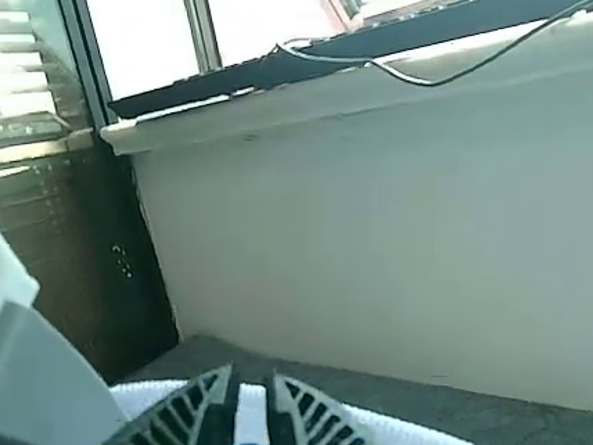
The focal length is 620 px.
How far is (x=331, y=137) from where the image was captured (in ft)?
1.773

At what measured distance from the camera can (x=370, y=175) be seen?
0.526 m

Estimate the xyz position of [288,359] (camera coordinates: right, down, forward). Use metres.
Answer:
(-0.008, 0.150, 0.675)

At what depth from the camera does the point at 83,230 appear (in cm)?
70.2

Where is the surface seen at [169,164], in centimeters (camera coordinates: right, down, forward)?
(-14.2, -6.5, 70.2)

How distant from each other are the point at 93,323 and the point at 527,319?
1.557ft

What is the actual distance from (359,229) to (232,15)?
0.365 m

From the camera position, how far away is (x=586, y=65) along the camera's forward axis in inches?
14.25

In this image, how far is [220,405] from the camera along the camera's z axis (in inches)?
4.33

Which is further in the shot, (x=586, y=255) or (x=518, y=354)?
(x=518, y=354)

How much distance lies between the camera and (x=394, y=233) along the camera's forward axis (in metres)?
0.530

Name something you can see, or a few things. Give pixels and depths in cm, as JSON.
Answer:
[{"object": "pale wall", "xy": [456, 254], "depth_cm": 49.6}]

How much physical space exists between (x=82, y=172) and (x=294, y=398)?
0.640m

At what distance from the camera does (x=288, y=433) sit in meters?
0.110

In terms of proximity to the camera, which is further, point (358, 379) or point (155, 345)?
point (155, 345)

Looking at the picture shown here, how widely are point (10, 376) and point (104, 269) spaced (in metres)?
0.607

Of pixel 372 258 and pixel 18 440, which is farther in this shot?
pixel 372 258

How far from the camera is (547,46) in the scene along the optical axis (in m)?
0.367
